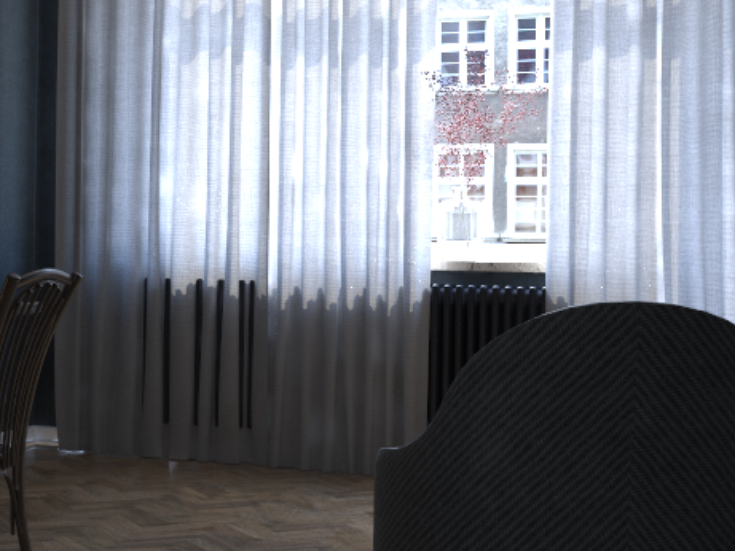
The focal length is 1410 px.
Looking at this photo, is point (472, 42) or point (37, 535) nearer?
point (37, 535)

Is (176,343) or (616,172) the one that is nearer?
(616,172)

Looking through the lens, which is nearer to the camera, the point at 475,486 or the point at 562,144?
the point at 475,486

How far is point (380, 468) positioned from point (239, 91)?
12.1 feet

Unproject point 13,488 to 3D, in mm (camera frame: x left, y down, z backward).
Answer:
(806, 487, -3168)

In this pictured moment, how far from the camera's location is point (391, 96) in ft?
17.8

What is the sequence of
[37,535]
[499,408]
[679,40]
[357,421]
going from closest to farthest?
1. [499,408]
2. [37,535]
3. [679,40]
4. [357,421]

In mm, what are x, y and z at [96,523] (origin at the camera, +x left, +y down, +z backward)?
(848, 778, -4378)

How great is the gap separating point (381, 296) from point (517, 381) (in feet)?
11.9

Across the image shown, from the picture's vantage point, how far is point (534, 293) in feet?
17.7

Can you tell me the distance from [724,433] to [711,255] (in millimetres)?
3342

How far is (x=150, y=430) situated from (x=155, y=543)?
1674 mm

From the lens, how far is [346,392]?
5.50 metres

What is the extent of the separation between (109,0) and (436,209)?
1605mm

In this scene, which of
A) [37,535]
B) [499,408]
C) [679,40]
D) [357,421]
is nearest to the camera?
[499,408]

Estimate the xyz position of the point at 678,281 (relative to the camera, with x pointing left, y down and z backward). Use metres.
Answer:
(-1.10, 0.02, -5.18)

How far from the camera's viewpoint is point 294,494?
16.5ft

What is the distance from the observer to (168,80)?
5.77 meters

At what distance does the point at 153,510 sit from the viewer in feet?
15.2

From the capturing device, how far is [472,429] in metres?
1.94

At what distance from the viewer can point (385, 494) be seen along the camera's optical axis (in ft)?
6.92

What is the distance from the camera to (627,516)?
1.88 metres

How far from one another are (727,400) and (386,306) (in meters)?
3.59
